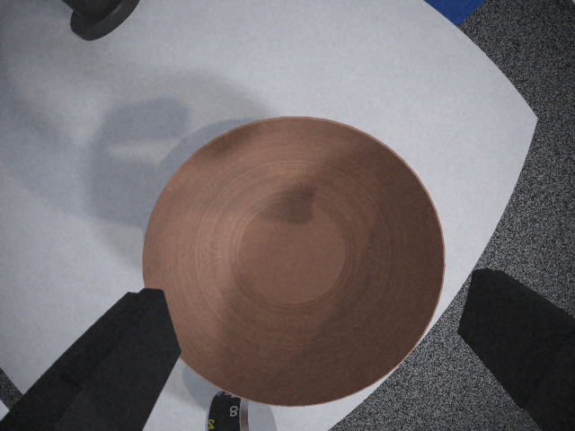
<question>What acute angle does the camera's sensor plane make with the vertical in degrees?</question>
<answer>about 86 deg</answer>
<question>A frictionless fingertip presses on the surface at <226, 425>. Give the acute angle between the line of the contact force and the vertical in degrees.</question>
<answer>about 60 deg</answer>
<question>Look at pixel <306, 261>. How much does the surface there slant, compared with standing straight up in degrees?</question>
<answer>about 90 deg</answer>
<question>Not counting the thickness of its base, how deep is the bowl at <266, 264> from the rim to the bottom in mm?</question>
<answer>about 70 mm</answer>
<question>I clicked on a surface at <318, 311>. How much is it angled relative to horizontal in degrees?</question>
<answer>about 38 deg</answer>
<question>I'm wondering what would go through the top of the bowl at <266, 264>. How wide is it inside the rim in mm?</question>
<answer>about 160 mm</answer>
